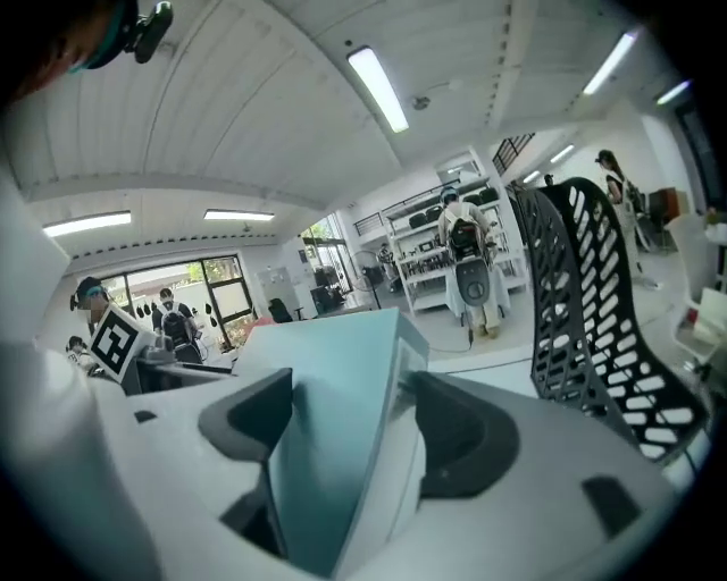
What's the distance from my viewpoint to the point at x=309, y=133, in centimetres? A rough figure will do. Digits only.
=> 161
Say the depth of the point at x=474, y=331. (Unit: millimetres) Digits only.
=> 1671
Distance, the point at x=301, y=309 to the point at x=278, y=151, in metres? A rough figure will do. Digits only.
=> 3.52
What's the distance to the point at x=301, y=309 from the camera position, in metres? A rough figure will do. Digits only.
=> 4.39
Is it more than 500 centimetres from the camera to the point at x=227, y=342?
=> No.
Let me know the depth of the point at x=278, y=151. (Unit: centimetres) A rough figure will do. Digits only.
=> 173
